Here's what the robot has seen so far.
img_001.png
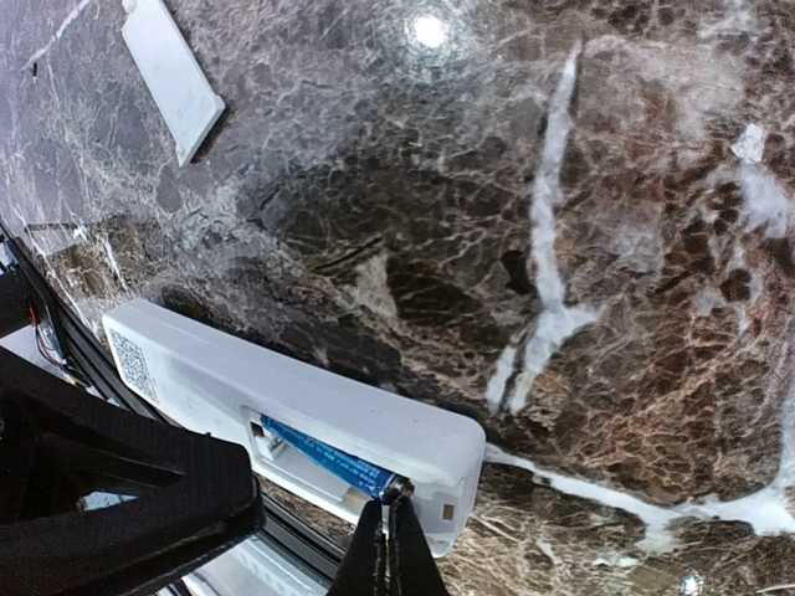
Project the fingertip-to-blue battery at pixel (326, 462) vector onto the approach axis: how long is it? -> 8 mm from the fingertips.
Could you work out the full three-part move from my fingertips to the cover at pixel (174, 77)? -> 63 mm left, 102 mm up and 59 mm forward to reach the cover at pixel (174, 77).
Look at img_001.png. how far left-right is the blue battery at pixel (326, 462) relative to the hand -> Around 15 mm left.
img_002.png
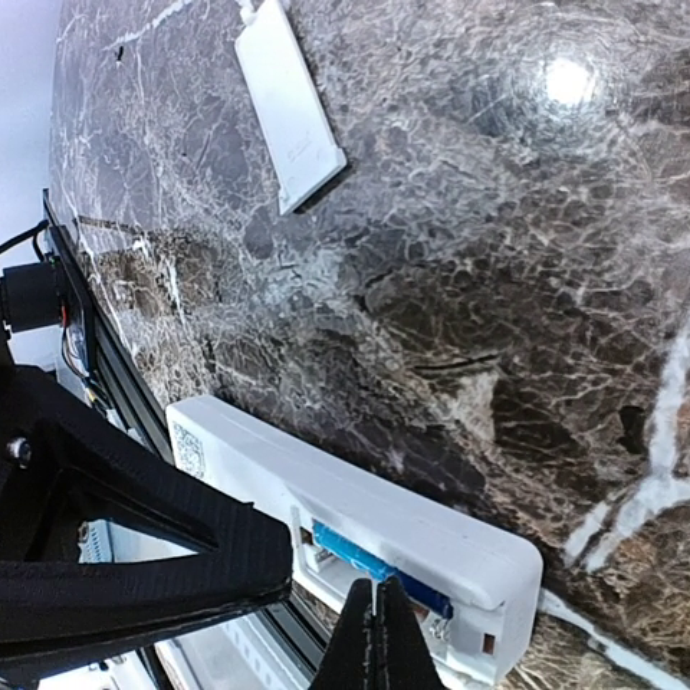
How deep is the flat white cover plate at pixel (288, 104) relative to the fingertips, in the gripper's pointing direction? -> That'd be 72 mm.
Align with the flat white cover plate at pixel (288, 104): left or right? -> Left, no doubt.
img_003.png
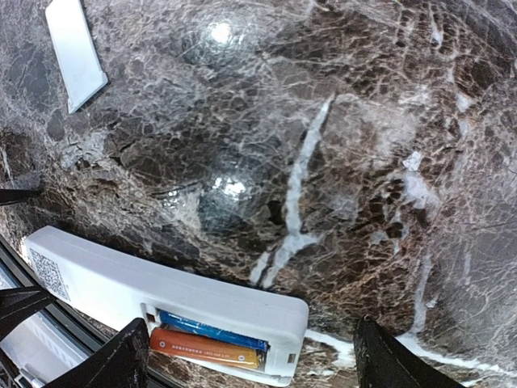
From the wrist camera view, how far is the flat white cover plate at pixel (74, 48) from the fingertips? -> About 140 mm.
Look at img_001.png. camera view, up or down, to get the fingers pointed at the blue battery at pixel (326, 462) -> Up from the camera's view.
